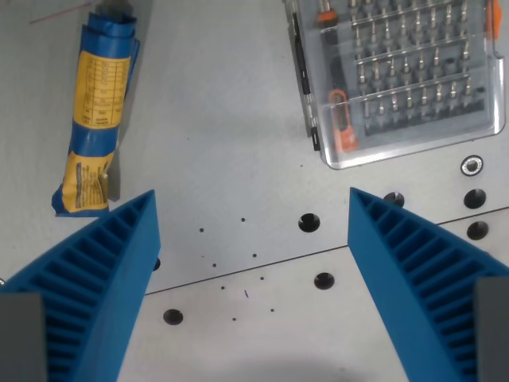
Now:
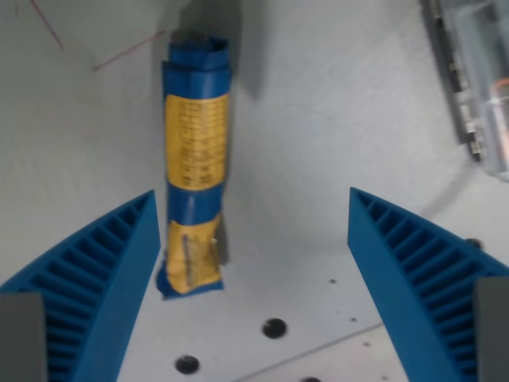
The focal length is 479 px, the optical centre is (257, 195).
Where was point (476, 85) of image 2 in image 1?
[317, 91]
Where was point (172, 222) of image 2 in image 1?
[71, 152]
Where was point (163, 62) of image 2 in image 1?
[83, 25]
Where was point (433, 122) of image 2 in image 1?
[290, 115]
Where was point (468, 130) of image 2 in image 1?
[312, 125]
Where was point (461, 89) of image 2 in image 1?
[309, 93]
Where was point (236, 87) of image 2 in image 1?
[141, 57]
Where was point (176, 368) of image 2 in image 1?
hidden
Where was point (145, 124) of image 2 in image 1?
[65, 73]
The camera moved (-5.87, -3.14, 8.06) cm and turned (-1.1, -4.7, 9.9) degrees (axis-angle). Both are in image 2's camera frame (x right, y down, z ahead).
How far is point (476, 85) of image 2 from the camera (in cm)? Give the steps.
Same point in image 1: (317, 91)
Lens distortion: small
Corrected for the turn = (317, 91) rotated by (1.1, 4.7, -9.9) degrees = (338, 68)
Shift in x = 338 - 476 = -138 px
Pixels from centre = 338 - 257 = 81 px
Depth = (focal length * move right - pixels from centre * move ahead) / shift = (479 * (-5.87) - 81 * 8.06) / (-138) = (-2811.73 - 652.86) / (-138) = -3464.59 / (-138) = 25.1 cm
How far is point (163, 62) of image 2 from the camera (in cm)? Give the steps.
Same point in image 1: (83, 25)
Lens distortion: small
Corrected for the turn = (83, 25) rotated by (1.1, 4.7, -9.9) degrees = (99, 48)
Shift in x = 99 - 163 = -64 px
Pixels from centre = 99 - 257 = -158 px
Depth = (focal length * move right - pixels from centre * move ahead) / shift = (479 * (-5.87) - (-158) * 8.06) / (-64) = (-2811.73 - (-1273.48)) / (-64) = -1538.25 / (-64) = 24.0 cm
